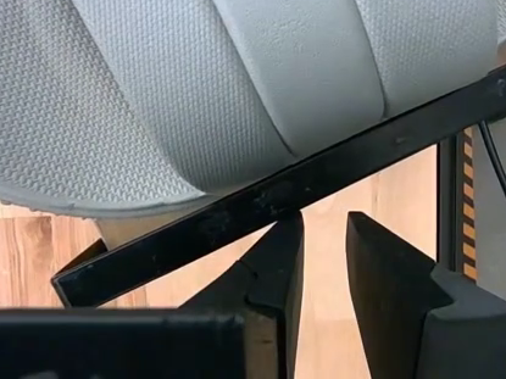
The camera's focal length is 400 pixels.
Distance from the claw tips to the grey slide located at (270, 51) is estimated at 5.7 cm.
